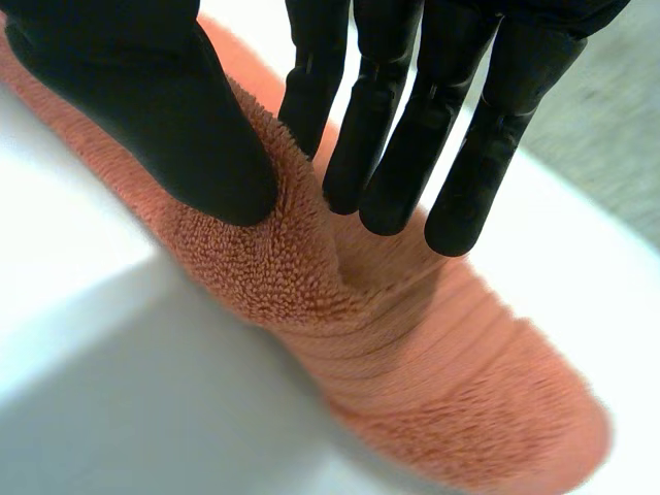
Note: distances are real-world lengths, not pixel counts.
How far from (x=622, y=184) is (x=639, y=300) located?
0.793 ft

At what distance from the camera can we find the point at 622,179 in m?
0.56

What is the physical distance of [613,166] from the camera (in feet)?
1.83

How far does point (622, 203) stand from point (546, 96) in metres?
0.19

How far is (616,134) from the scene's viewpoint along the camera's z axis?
1.786 feet

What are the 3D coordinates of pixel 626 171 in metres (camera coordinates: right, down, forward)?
(0.414, -0.100, 0.554)

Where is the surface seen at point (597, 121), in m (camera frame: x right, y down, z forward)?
(0.370, -0.168, 0.549)

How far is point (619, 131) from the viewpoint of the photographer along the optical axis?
54.1cm

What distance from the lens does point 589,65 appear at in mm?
530

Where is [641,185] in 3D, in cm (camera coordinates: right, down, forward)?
(43.3, -8.1, 55.2)

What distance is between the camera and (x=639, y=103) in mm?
521

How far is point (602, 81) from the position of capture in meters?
0.53

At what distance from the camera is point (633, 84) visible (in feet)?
1.69

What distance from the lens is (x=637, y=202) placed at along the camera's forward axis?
22.11 inches
